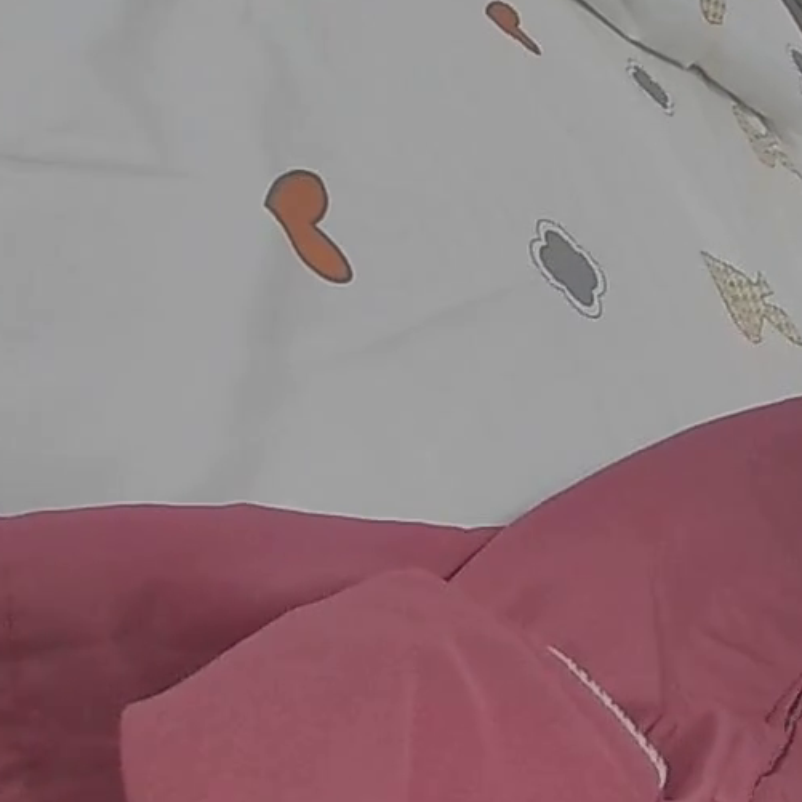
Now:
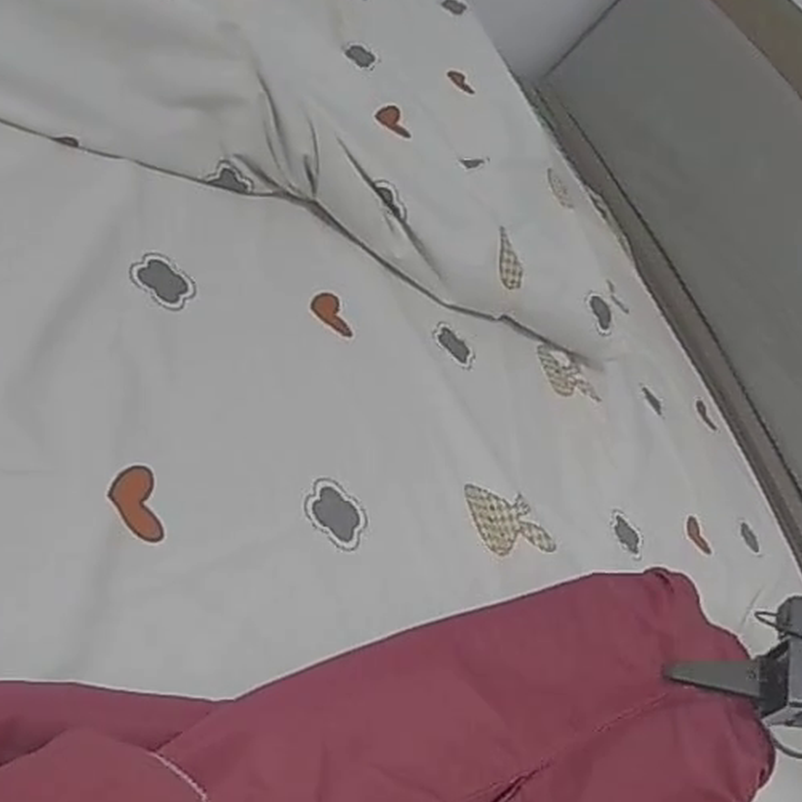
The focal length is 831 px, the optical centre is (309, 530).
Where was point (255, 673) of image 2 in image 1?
[518, 486]
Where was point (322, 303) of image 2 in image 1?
[499, 11]
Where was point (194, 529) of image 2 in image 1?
[390, 272]
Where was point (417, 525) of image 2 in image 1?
[661, 295]
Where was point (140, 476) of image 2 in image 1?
[307, 185]
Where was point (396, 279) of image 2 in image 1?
[573, 1]
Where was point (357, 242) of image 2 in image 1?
out of view
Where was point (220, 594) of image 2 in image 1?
[443, 367]
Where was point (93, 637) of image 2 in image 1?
[264, 428]
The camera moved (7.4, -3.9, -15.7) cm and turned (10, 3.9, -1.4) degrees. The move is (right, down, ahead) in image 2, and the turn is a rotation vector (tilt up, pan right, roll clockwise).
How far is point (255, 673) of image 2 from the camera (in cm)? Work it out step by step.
Match in image 1: (518, 486)
Lens distortion: small
Corrected for the turn = (518, 486) rotated by (-10, -3.9, 1.4) degrees = (459, 636)
Shift in x = 459 − 255 = 204 px
Pixels from centre = 459 − 309 = 150 px
Depth = (focal length × move right − pixels from centre × move ahead) ÷ shift = (831 × 7.4 − 150 × (-15.7)) ÷ 204 = (6149.4 − (-2355)) ÷ 204 = 8504.4 ÷ 204 = 41.7 cm
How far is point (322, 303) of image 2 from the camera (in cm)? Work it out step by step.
Match in image 1: (499, 11)
Lens distortion: too large to triangulate
Estimated depth ≈ 62.9 cm
